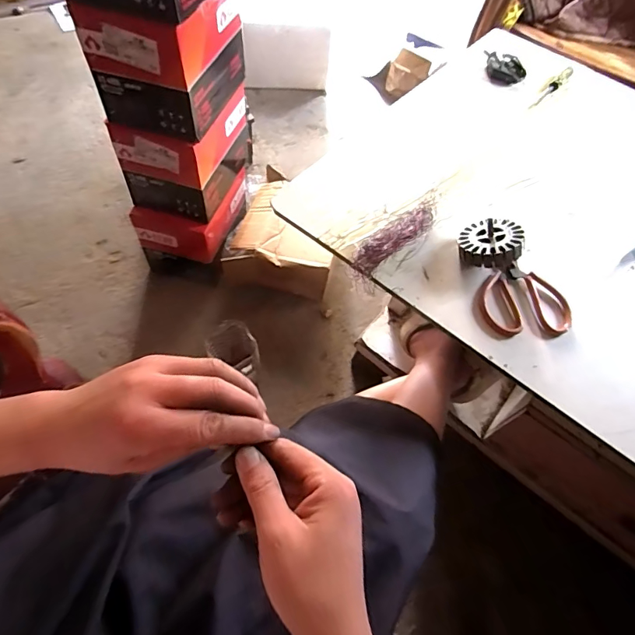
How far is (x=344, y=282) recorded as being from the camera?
3.754 ft

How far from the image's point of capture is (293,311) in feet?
3.60

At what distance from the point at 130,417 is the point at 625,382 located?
60.1 centimetres

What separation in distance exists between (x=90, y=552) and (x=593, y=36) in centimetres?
167.6

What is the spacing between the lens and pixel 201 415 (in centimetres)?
26.7

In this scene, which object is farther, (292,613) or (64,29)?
(64,29)

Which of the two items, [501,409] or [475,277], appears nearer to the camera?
[475,277]

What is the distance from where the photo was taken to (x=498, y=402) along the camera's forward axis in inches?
35.93

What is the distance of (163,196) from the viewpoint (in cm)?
94.6

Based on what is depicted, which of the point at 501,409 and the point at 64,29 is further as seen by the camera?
the point at 64,29

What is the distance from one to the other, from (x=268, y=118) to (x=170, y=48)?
82.2cm

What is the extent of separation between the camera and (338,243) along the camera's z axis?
0.65 metres

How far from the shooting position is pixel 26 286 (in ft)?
3.60

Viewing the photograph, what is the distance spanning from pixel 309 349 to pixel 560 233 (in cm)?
57.9

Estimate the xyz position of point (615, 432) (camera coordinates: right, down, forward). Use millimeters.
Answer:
(360, 139, 527)

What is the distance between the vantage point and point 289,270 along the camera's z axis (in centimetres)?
101.3

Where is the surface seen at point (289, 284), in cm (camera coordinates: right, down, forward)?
(-6.9, -8.0, 105.1)

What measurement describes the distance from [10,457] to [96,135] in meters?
1.40

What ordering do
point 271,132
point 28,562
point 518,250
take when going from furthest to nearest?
1. point 271,132
2. point 518,250
3. point 28,562

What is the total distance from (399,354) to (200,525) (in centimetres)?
57.2

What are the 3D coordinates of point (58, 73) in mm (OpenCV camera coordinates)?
(-921, -869, 1550)

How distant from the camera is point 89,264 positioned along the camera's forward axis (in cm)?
114.5

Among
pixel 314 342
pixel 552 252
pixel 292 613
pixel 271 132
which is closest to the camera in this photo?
pixel 292 613
